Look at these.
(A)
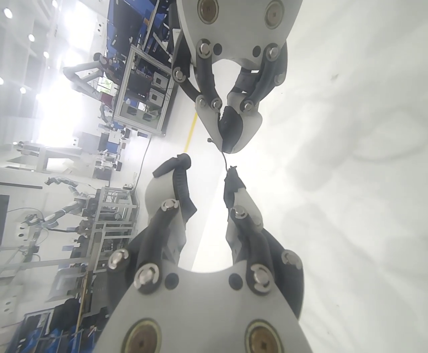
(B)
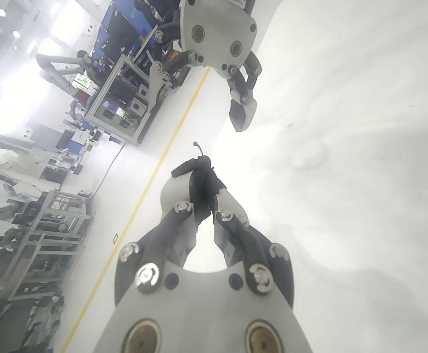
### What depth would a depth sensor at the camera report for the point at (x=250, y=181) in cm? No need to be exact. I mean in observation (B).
It's about 31 cm away.

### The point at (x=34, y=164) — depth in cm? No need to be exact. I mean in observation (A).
Around 411 cm.

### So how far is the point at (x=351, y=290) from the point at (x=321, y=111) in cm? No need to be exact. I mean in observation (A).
~23 cm

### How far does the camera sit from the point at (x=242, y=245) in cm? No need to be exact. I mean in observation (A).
The depth is 8 cm.

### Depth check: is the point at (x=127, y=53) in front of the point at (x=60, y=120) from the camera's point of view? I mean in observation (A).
yes

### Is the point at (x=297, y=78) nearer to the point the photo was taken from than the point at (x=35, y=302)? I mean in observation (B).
yes

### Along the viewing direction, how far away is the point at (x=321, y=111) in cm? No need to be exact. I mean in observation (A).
The depth is 23 cm.

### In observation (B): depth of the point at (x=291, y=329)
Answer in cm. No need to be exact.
Looks like 5 cm.

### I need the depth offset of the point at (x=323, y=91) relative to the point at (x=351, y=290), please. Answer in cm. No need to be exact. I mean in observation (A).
It's 7 cm farther away.

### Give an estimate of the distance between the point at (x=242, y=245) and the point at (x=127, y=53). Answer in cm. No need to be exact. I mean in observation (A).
It's about 365 cm.

